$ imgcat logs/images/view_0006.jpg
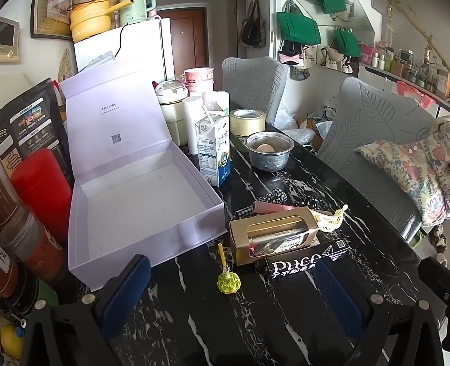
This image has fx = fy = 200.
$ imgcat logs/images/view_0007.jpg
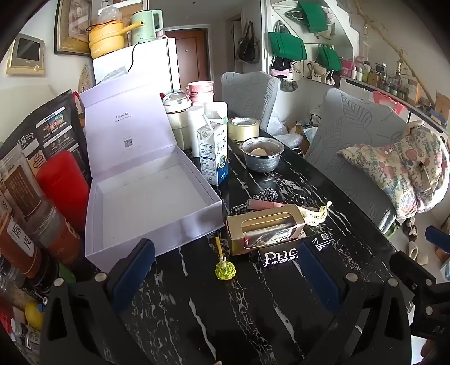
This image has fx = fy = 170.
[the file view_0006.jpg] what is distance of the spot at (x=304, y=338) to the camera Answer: roughly 6.1 in
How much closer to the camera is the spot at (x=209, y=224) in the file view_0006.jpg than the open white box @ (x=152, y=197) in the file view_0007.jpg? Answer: 3.3 in
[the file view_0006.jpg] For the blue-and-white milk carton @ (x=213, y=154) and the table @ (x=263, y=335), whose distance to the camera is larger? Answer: the blue-and-white milk carton
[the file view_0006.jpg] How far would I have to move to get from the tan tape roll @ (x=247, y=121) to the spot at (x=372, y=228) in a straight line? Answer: roughly 15.3 in
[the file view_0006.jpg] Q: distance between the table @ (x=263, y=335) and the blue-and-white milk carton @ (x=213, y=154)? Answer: roughly 10.6 in
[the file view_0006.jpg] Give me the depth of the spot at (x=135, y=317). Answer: roughly 7.1 in
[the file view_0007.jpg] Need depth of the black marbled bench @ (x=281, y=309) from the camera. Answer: roughly 6.8 in
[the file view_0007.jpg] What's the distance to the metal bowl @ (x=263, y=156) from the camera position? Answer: roughly 13.5 in
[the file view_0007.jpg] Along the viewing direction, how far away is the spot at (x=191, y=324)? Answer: roughly 6.5 in
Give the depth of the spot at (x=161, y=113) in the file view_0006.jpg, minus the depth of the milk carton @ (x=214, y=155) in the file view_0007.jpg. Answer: 3.5 in
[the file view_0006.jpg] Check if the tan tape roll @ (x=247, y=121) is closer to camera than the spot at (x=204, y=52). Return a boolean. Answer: true
